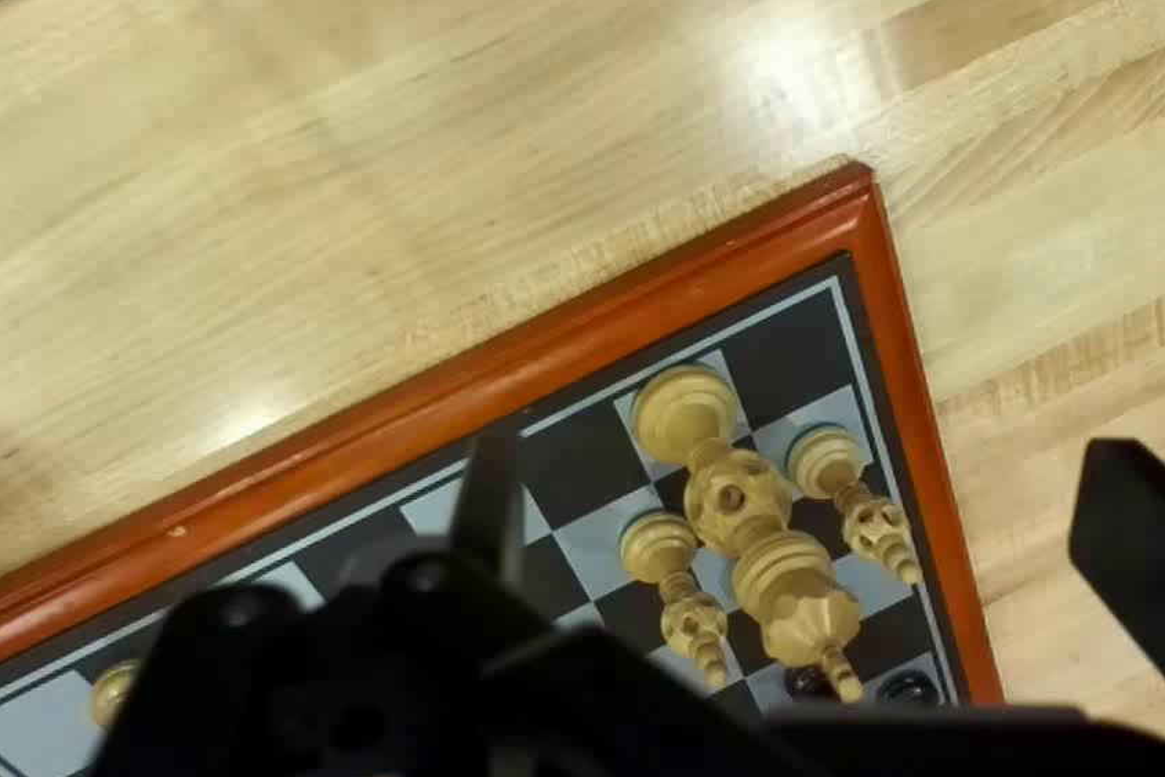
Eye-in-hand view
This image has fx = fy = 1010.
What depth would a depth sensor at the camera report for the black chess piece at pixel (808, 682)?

Around 42.0 centimeters.

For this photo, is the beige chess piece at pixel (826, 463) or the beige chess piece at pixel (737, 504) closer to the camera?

The beige chess piece at pixel (737, 504).

